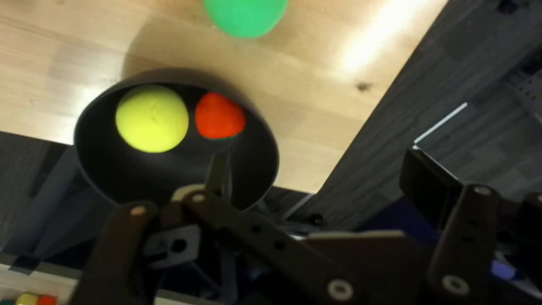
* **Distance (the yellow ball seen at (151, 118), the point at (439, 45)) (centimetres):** 126.3
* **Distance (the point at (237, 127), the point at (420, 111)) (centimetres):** 131.4
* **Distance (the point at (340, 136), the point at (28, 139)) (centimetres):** 149.4
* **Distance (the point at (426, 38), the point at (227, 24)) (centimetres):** 118.1
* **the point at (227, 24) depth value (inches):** 8.5
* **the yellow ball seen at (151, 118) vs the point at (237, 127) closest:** yellow ball seen at (151, 118)
